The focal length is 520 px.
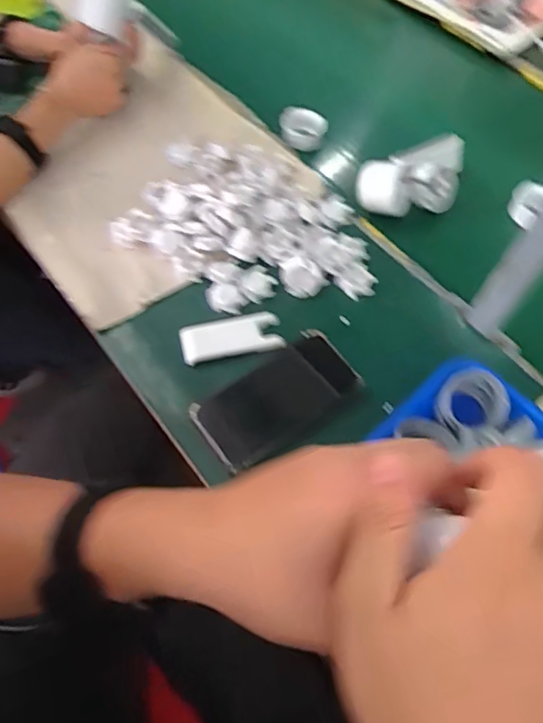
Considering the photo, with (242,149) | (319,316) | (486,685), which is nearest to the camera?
(486,685)

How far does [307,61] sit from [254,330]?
1325 millimetres

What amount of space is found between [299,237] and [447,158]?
25.3 centimetres

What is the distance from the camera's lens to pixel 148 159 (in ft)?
2.316

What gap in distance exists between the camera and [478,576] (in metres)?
0.191

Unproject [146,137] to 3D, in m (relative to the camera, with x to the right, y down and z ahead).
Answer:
(-0.176, -0.315, 0.726)

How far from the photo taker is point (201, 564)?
0.807 ft

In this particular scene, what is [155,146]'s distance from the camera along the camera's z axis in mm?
711

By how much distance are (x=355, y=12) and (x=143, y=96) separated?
854 millimetres

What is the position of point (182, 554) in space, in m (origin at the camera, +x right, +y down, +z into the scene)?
(-0.043, 0.093, 0.248)

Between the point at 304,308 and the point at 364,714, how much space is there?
44.1 cm

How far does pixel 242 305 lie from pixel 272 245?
0.285ft

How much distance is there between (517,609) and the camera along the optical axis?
0.185 meters

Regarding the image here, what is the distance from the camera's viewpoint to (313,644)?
0.224m

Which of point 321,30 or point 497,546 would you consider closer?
point 497,546

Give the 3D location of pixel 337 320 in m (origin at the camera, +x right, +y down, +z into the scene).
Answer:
(0.075, -0.047, 0.585)

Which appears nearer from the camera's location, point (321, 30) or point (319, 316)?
point (319, 316)

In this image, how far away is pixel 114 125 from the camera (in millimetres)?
734

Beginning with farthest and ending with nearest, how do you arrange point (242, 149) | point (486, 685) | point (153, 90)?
point (153, 90), point (242, 149), point (486, 685)

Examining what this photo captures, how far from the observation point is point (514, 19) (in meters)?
0.881

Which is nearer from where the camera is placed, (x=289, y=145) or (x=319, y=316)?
(x=319, y=316)

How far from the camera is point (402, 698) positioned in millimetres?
187

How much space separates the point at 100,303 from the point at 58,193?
0.660 feet
